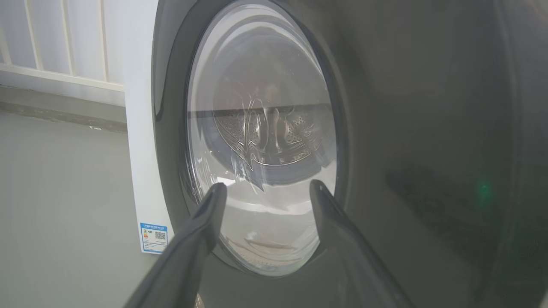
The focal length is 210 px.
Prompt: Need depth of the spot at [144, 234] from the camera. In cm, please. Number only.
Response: 54.9

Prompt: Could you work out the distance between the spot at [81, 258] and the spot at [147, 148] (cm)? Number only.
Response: 40.6

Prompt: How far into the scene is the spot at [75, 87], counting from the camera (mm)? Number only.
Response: 1281

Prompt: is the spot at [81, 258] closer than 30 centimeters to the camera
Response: No.

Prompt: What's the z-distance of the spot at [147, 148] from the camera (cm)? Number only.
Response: 43.6

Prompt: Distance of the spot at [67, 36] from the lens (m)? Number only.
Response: 1.073

